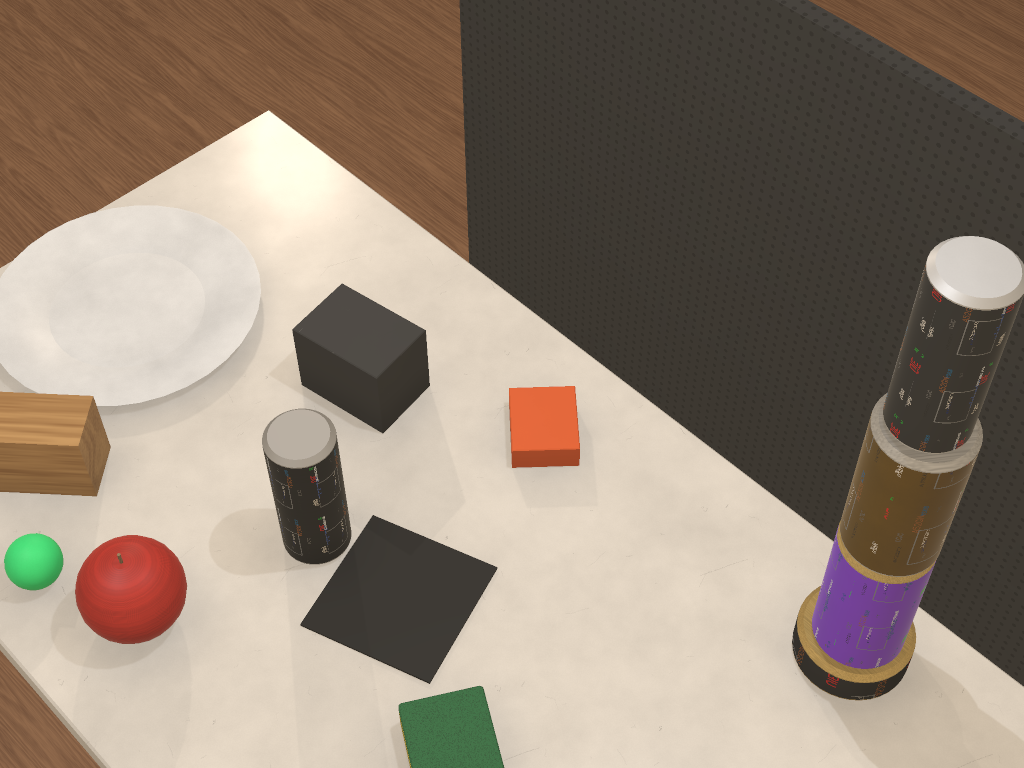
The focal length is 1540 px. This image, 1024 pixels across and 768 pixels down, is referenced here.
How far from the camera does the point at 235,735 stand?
1093 millimetres

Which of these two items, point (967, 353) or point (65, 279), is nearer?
point (967, 353)

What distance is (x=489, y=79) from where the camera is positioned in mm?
1691

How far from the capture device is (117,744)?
108.9 cm

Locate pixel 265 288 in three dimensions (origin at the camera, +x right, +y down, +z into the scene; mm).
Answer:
(-219, -85, 1365)

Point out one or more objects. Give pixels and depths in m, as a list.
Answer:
- ball [33, 561]: 1.140 m

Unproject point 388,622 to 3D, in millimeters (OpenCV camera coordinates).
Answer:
(-92, 178, 1148)

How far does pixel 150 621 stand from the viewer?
3.607 feet

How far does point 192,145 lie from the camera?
101.41 inches

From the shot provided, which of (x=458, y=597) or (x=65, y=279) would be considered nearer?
(x=458, y=597)

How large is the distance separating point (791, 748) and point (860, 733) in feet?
0.169

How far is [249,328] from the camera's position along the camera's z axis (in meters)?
1.316

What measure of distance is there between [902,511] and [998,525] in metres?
0.585

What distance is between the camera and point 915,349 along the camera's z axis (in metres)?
0.847

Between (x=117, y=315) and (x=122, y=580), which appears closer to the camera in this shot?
(x=122, y=580)

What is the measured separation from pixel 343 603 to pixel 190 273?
37.5 centimetres

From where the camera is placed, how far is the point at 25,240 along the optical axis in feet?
7.996

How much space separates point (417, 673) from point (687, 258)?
2.103 feet
